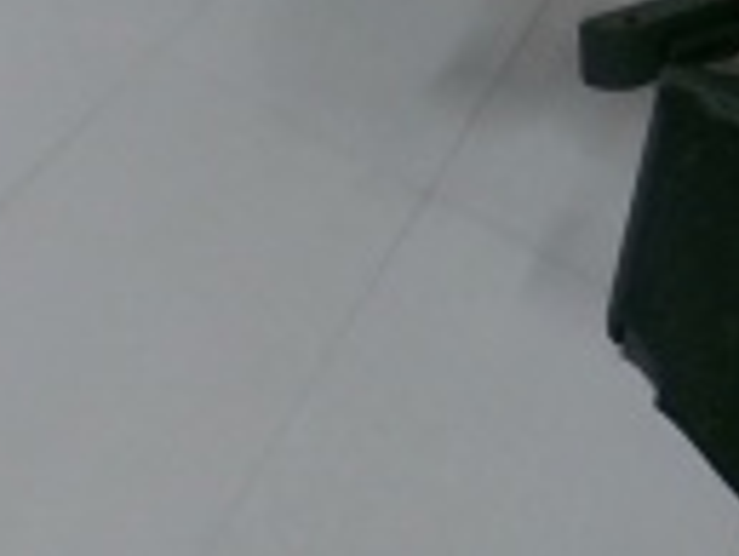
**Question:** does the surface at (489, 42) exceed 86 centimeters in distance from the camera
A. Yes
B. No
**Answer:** B

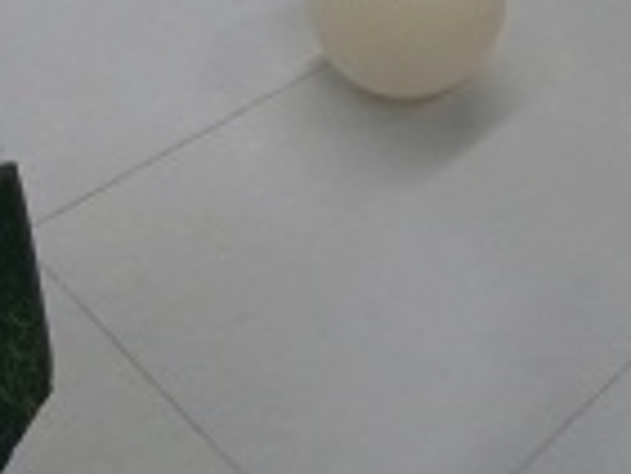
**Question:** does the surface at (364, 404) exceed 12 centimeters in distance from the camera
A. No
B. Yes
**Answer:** B

